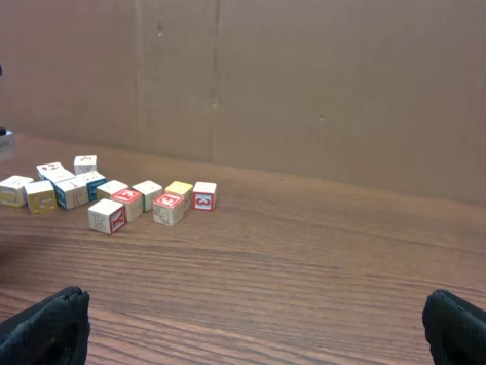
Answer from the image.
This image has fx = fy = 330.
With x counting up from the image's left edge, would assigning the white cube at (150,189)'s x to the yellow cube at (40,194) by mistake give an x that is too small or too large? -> too large
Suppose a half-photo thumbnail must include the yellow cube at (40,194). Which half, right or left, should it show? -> left
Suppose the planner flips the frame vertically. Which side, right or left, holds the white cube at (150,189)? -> left
